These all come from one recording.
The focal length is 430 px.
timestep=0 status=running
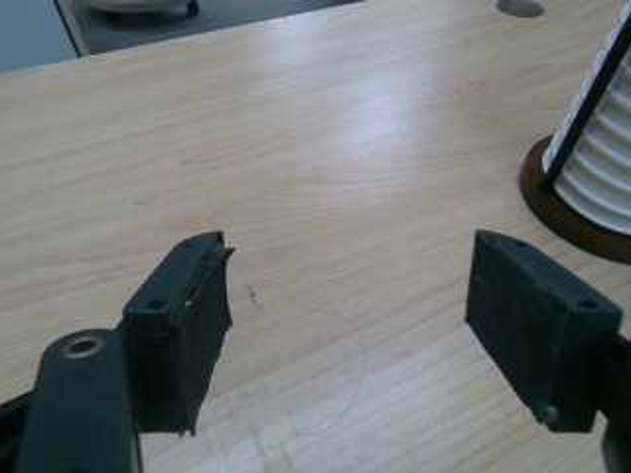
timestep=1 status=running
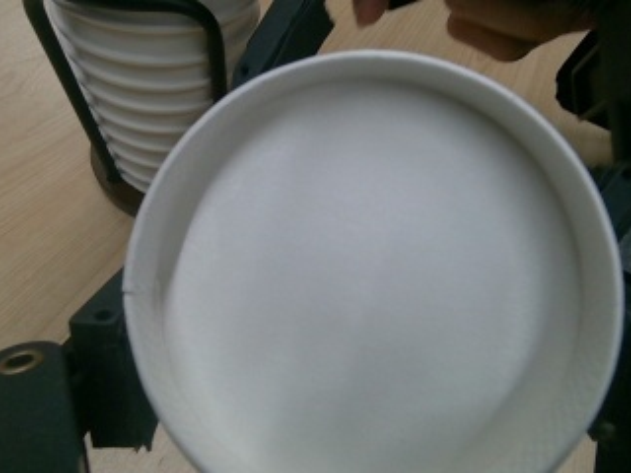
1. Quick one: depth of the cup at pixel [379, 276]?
about 2.9 in
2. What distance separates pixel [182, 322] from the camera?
about 3.0 in
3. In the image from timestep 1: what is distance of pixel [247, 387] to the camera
about 2.9 in
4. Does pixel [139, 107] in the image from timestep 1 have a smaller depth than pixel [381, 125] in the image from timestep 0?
yes
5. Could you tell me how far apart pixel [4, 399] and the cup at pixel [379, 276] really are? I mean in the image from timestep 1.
about 2.3 in
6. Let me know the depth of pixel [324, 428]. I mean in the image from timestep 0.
about 7.0 in
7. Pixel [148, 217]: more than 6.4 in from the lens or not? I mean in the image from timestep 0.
yes
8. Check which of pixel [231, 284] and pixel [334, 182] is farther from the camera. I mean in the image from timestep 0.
pixel [334, 182]
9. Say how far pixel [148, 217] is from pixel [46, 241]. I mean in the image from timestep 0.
about 2.3 in
